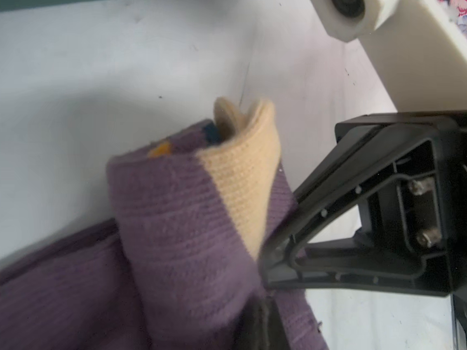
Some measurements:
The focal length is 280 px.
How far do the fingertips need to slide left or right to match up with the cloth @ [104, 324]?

left: 4.6 centimetres

